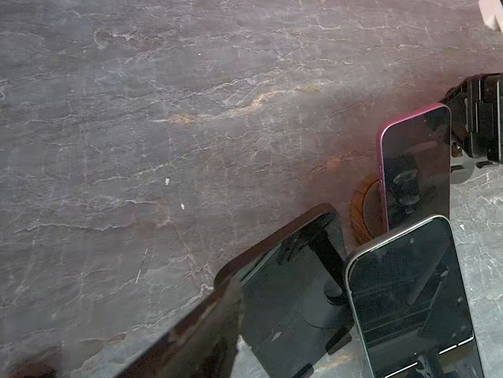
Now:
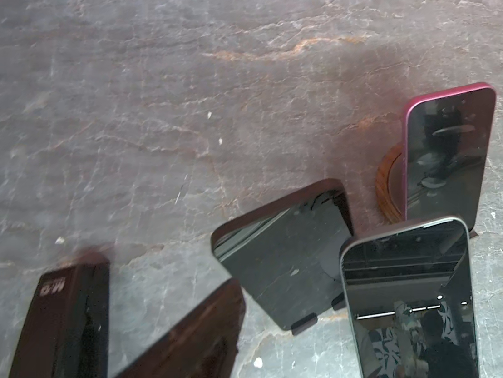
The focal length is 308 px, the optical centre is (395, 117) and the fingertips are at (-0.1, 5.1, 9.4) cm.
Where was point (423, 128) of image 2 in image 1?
[394, 149]
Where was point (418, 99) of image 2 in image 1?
[388, 123]
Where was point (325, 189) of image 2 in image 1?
[316, 215]
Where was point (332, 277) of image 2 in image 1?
[319, 326]
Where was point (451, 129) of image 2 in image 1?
[419, 146]
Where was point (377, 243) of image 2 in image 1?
[376, 255]
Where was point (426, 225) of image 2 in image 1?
[419, 226]
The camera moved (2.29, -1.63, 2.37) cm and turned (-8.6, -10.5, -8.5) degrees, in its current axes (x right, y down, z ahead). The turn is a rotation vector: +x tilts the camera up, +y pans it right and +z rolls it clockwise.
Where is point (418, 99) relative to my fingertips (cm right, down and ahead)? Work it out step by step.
Same point in image 1: (388, 123)
Lens distortion: small
With the camera's turn undone = (388, 123) rotated by (8.6, 10.5, 8.5) degrees = (448, 79)
Parallax in x = 448 - 418 = 30 px
Pixels from centre = 448 - 395 = 53 px
Depth = (focal length * move right - pixels from centre * move ahead) / parallax = (308 * 2.29 - 53 * 2.37) / 30 = (705.32 - 125.61) / 30 = 579.71 / 30 = 19.3 cm
Right of the camera = (x - centre x) * depth / focal length = (418 - 395) * 19.3 / 308 = 1.4 cm
Down from the camera = (y - centre y) * depth / focal length = (99 - 117) * 19.3 / 308 = -1.1 cm
Offset = (right, down, depth) - fingertips = (1.4, -1.1, 19.3) - (-0.1, 5.1, 9.4) = (1.5, -6.2, 9.9) cm
Between the fingers? no
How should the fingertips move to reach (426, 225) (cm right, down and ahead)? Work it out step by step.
Same point in image 1: (419, 226)
Lens distortion: small
With the camera's turn undone = (419, 226) rotated by (8.6, 10.5, 8.5) degrees = (462, 185)
Parallax in y = 185 - 225 = -40 px
Pixels from centre = 185 - 117 = 68 px
Depth = (focal length * move down - pixels from centre * move ahead) / parallax = (308 * (-1.63) - 68 * 2.37) / (-40) = (-502.04 - 161.16) / (-40) = -663.2 / (-40) = 16.6 cm
Right of the camera ≈ 1.7 cm
Down from the camera ≈ 5.4 cm
Offset = (right, down, depth) - fingertips = (1.7, 5.4, 16.6) - (-0.1, 5.1, 9.4) = (1.8, 0.3, 7.2) cm
Between the fingers? no
